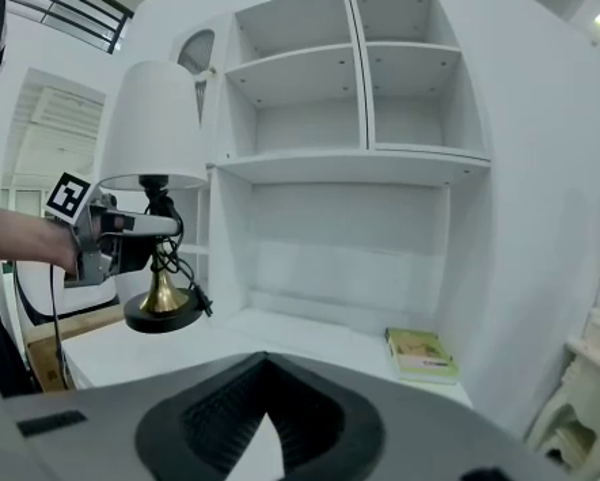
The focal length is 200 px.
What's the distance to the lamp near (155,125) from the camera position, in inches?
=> 8.0 inches
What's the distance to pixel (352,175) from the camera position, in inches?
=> 23.8 inches
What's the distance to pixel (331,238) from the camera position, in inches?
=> 27.8 inches
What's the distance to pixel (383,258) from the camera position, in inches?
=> 26.1 inches
